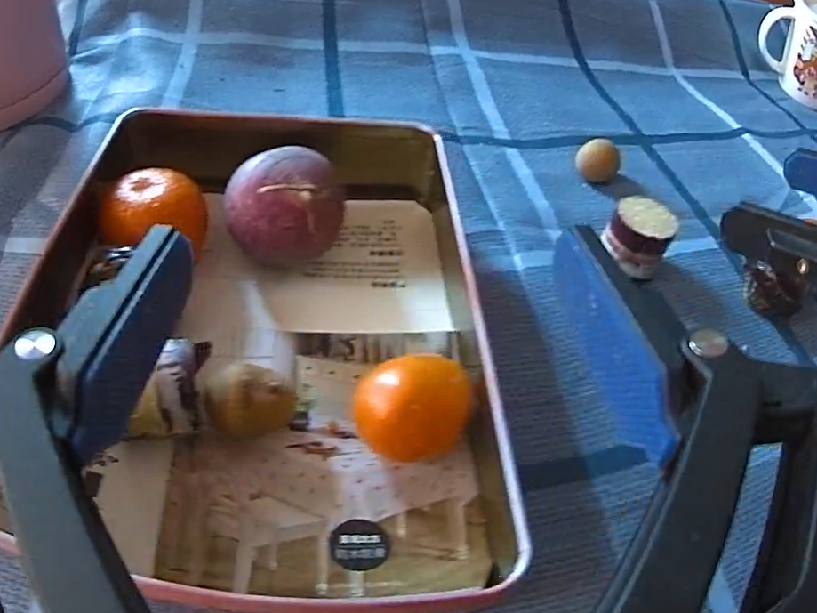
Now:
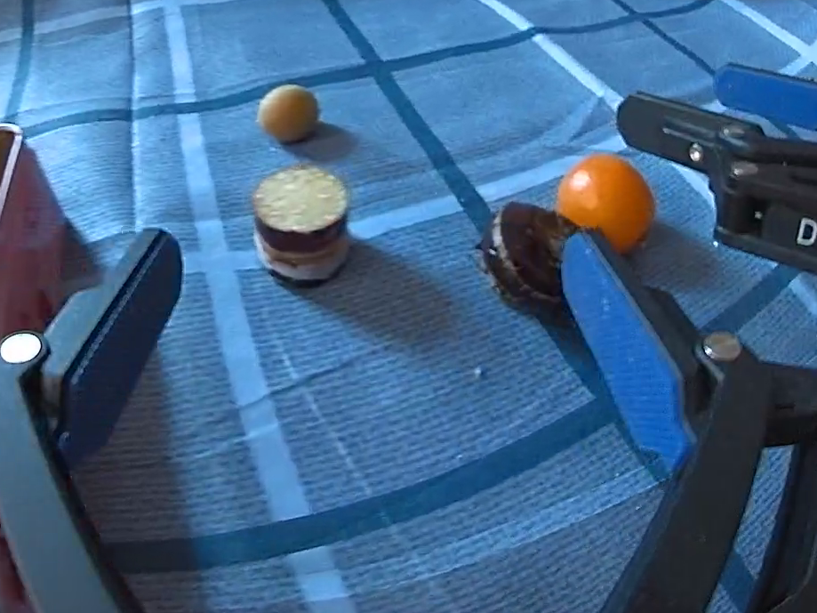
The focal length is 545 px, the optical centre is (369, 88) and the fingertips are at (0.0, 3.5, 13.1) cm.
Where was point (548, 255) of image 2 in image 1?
[792, 288]
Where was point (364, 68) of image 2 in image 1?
[632, 137]
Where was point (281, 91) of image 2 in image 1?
[599, 142]
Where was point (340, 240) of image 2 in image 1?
[662, 252]
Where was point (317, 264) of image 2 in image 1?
[649, 267]
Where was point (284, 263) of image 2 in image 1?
[630, 263]
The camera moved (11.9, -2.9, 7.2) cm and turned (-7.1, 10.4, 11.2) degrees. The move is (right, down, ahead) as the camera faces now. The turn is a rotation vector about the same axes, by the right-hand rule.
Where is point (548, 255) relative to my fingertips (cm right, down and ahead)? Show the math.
Match in image 1: (792, 288)
Lens distortion: too large to triangulate
Depth: about 16.4 cm
Right of the camera: about 5.8 cm
Down from the camera: about 5.4 cm
From the fingertips = (right, down, depth) - fingertips = (5.8, 5.4, 16.4) - (0.0, 3.5, 13.1) = (5.8, 1.9, 3.3) cm
Between the fingers? no
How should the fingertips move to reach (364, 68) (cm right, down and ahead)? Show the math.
Match in image 1: (632, 137)
Lens distortion: too large to triangulate
Depth: about 30.0 cm
Right of the camera = (x - centre x) * depth / focal length = (364 - 369) * 30.0 / 545 = -0.3 cm
Down from the camera = (y - centre y) * depth / focal length = (68 - 88) * 30.0 / 545 = -1.1 cm
From the fingertips = (right, down, depth) - fingertips = (-0.3, -1.1, 30.0) - (0.0, 3.5, 13.1) = (-0.3, -4.6, 16.9) cm
Between the fingers? no
